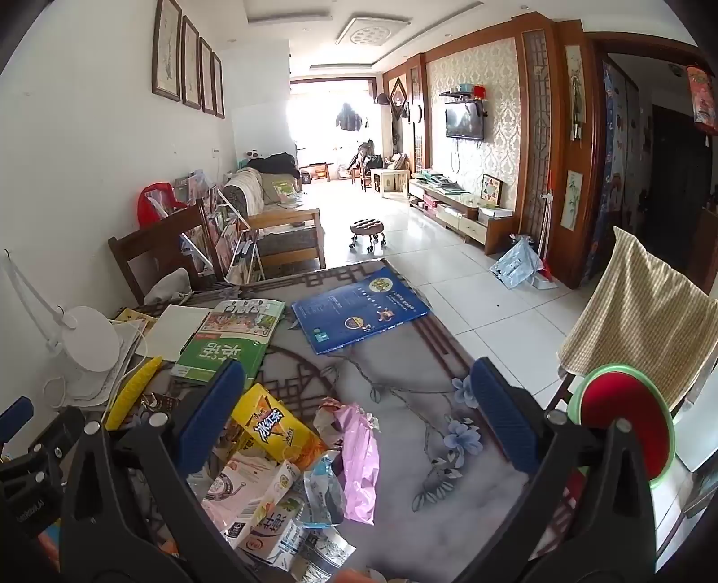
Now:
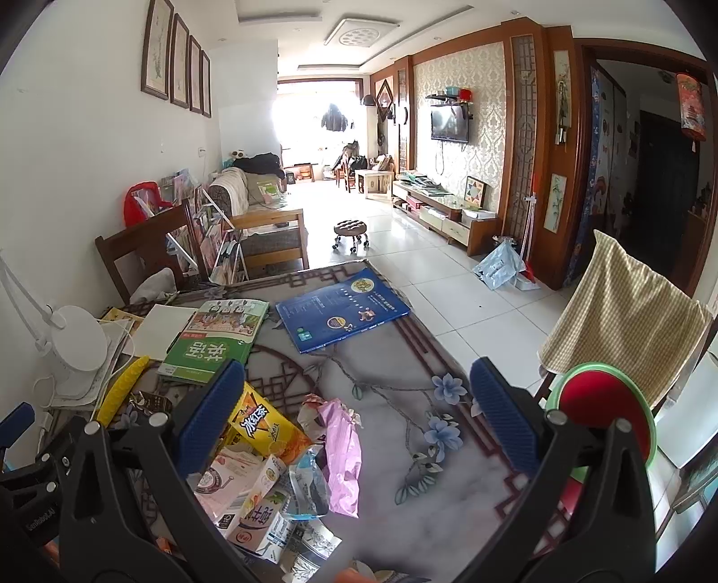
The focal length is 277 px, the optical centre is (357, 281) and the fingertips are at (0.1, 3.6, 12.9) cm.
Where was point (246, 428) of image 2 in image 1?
[259, 432]
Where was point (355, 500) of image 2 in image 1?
[371, 508]
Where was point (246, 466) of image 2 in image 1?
[258, 471]
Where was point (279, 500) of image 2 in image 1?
[292, 507]
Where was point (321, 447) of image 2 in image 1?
[337, 453]
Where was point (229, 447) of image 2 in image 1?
[242, 452]
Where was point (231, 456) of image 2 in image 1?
[243, 461]
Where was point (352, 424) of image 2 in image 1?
[371, 429]
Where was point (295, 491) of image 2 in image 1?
[309, 498]
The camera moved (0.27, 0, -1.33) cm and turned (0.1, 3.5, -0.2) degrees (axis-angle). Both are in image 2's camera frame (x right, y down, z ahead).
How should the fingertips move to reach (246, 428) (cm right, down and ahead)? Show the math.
Match in image 1: (259, 432)
Lens distortion: too large to triangulate
Depth by eye ≈ 28.1 cm
Right of the camera ≈ -13.4 cm
Down from the camera ≈ 17.8 cm
Offset = (right, down, depth) - fingertips = (-13.4, 17.8, 28.1) - (0.1, 3.6, 12.9) = (-13.5, 14.2, 15.2) cm
Between the fingers? no
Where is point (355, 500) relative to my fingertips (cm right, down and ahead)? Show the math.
Match in image 1: (371, 508)
Lens distortion: too large to triangulate
Depth by eye ≈ 23.7 cm
Right of the camera ≈ -0.2 cm
Down from the camera ≈ 24.5 cm
Offset = (right, down, depth) - fingertips = (-0.2, 24.5, 23.7) - (0.1, 3.6, 12.9) = (-0.3, 20.9, 10.8) cm
Between the fingers? no
